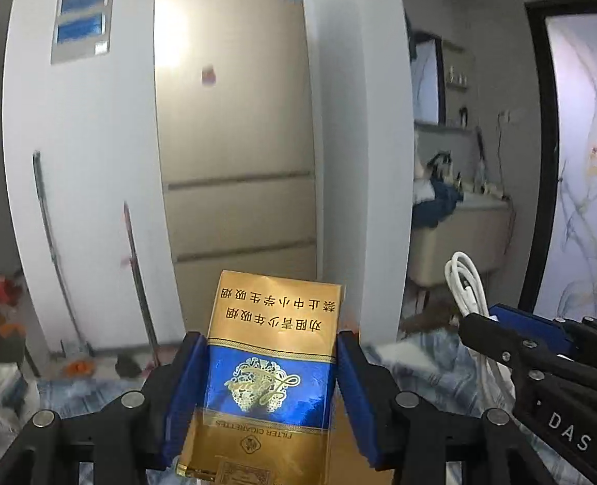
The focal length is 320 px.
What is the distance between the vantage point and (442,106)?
176.6 centimetres

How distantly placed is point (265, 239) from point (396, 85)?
848 mm

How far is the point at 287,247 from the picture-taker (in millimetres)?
1140

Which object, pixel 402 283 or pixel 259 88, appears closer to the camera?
pixel 259 88

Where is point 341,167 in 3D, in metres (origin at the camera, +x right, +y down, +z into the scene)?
(0.204, -0.354, 1.460)

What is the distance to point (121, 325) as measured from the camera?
4.960 feet

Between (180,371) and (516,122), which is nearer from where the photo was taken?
(180,371)

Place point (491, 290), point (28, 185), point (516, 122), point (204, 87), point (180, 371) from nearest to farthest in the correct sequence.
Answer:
point (180, 371) → point (204, 87) → point (28, 185) → point (516, 122) → point (491, 290)

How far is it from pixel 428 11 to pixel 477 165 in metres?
1.093

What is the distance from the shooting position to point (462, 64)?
5.646 feet

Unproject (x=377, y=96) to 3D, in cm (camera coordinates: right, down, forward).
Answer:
(32.8, -59.3, 117.1)

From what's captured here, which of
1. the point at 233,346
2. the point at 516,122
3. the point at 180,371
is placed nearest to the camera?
the point at 180,371

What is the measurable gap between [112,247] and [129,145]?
1.680 ft

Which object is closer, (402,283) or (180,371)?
(180,371)

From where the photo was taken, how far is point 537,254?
1608 millimetres

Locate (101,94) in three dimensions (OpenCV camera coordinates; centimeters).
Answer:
(-91.7, -72.5, 117.8)

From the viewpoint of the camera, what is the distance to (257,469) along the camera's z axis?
0.085 m

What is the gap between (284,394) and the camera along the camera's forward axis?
10.0 centimetres

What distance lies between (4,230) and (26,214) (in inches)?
76.09

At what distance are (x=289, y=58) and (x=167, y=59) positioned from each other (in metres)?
0.405

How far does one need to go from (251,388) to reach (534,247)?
216.2cm

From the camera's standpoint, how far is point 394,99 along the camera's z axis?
47.05 inches

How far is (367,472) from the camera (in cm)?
28.2
